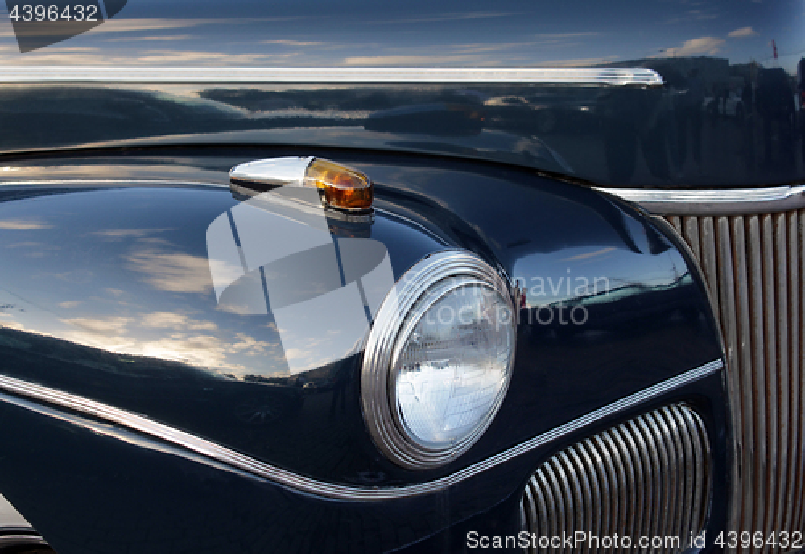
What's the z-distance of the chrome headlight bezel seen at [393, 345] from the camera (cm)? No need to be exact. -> 100 cm
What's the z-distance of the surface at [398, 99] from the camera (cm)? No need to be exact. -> 134 cm
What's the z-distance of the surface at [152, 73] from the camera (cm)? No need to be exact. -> 136 cm
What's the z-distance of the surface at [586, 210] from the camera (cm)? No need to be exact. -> 128 cm
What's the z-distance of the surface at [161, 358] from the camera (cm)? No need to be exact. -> 99 cm
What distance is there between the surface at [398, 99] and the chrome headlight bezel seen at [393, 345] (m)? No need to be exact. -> 0.47 m
